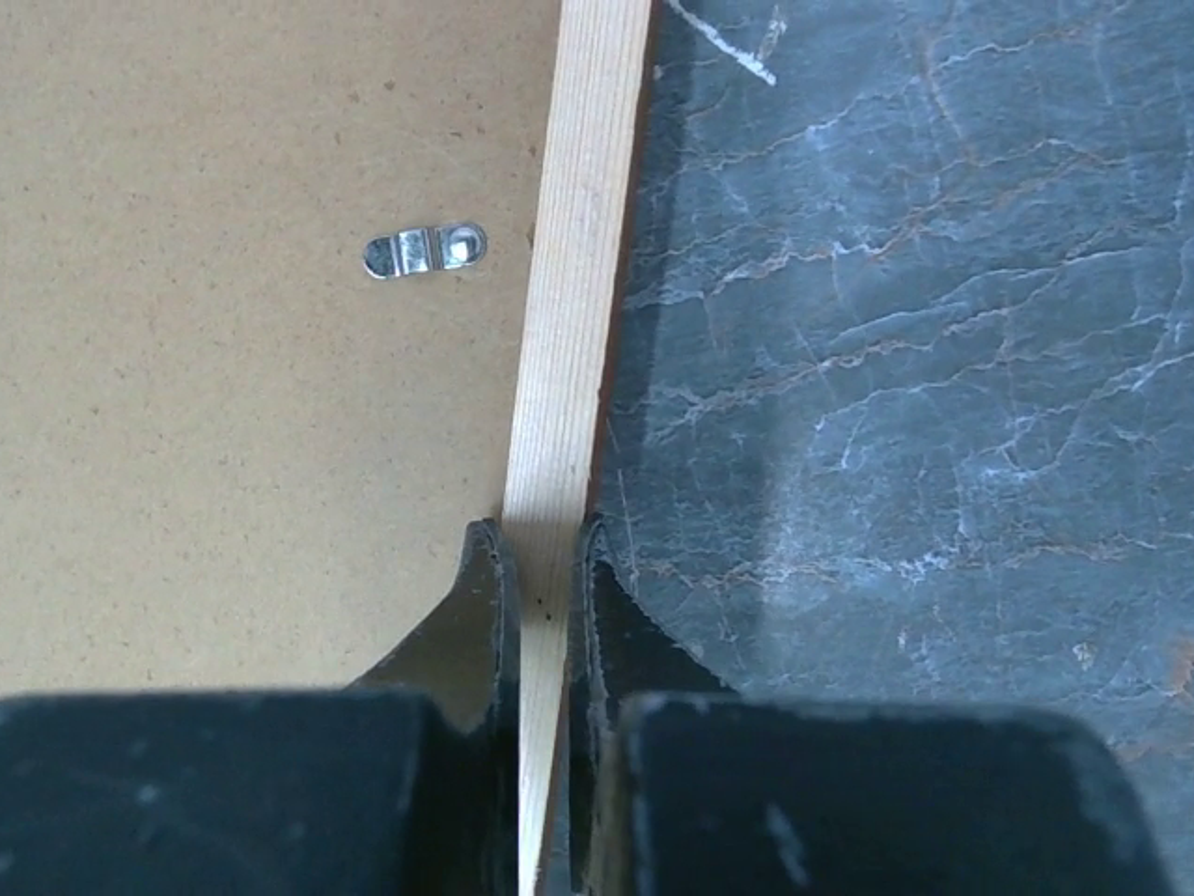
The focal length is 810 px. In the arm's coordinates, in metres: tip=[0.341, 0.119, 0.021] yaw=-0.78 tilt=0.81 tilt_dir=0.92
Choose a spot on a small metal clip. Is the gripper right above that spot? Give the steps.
Small metal clip: pixel (420, 251)
Going straight down, the gripper lands at: (555, 532)
Gap right in the image ≈ -0.023 m
Gap up in the image ≈ 0.053 m
Image right, in the arm's axes = (cos(yaw), sin(yaw)) = (cos(-0.78), sin(-0.78)) = (0.711, -0.703)
Image up, in the arm's axes = (-sin(yaw), cos(yaw)) = (0.703, 0.711)
Move = gap right · image right + gap up · image up = -0.023 · (0.711, -0.703) + 0.053 · (0.703, 0.711) = (0.021, 0.054) m
Goal = tip + move = (0.341, 0.119) + (0.021, 0.054) = (0.362, 0.173) m
Distance to move = √(0.021² + 0.054²) = 0.058 m
Lined up (within 0.02 m)? 0.058 ≥ 0.02, so no
